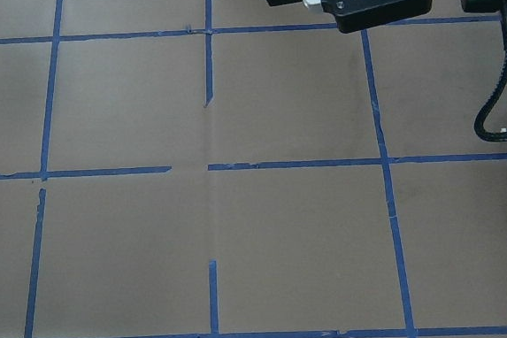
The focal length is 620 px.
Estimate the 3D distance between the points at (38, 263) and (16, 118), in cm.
23.7
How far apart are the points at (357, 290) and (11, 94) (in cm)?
58.6
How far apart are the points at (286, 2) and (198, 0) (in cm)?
62.6
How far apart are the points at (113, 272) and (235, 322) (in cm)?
17.6
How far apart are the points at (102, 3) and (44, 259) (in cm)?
43.9
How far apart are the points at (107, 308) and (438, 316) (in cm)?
42.2
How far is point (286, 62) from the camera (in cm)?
95.0
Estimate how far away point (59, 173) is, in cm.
89.6
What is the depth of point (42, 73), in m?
0.965
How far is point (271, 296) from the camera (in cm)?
80.1
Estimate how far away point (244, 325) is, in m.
0.790
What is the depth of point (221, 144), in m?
0.899
